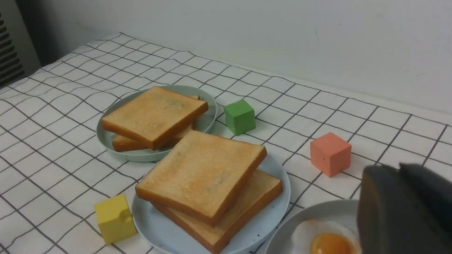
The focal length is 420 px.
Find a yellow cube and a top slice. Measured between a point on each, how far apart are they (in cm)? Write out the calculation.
Yellow cube: at (112, 210), depth ≈ 46.3 cm
Top slice: at (194, 183), depth ≈ 47.0 cm
Gap across the image ≈ 9.4 cm
Depth gap = 47.0 − 46.3 = 0.7 cm
Straight-line distance = √(gap across the image² + depth gap²) = √(9.4² + 0.7²) = 9.4 cm
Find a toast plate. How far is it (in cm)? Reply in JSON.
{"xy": [165, 236], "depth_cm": 46.7}
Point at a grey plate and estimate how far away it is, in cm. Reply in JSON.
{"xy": [338, 210], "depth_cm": 45.6}
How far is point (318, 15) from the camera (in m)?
0.639
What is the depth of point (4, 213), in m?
0.533
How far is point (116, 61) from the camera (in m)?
0.882
